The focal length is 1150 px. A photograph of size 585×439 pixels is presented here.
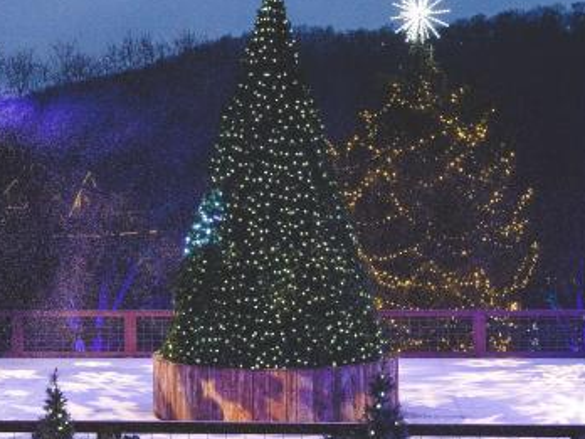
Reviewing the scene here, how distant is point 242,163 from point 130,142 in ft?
63.8

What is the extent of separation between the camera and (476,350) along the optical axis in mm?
22862

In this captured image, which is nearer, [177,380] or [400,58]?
[177,380]

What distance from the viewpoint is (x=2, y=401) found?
57.6 ft

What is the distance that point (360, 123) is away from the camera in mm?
38605

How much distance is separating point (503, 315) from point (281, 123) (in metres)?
8.96

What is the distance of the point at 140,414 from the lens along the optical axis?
16206mm

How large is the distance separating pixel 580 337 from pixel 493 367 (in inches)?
133

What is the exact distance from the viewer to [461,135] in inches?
1167

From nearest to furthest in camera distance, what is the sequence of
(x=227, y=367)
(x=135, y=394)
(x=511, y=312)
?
(x=227, y=367), (x=135, y=394), (x=511, y=312)

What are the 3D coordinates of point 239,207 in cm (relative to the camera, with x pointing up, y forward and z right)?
(16, 1506, -70)

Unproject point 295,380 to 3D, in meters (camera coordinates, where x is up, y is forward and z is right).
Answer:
(-2.03, 14.59, 0.03)

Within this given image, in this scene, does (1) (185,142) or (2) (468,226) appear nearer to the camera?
(2) (468,226)

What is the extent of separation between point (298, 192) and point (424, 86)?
16.3 m

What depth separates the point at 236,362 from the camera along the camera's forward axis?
48.5 feet

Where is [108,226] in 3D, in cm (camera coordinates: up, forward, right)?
(-18, 3137, -503)

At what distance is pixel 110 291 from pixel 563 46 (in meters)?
25.2

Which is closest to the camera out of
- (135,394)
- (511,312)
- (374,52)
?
(135,394)

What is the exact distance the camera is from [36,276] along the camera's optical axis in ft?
98.3

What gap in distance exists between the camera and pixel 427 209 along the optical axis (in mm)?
30041

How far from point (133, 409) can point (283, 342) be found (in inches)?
123

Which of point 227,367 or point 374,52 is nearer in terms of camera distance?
point 227,367

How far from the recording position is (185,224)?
32.7 m
